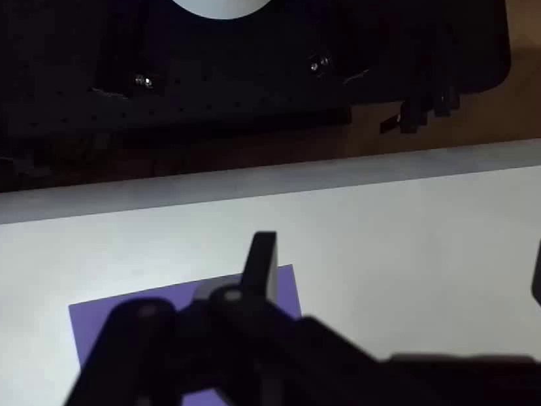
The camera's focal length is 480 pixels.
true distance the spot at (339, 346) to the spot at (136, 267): 50 cm.
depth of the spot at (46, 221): 56 cm.
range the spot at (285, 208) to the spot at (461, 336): 27 cm.
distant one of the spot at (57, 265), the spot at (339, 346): The spot at (57, 265).
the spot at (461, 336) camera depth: 58 cm.
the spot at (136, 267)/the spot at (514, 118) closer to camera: The spot at (136, 267).
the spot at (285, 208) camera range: 57 cm.
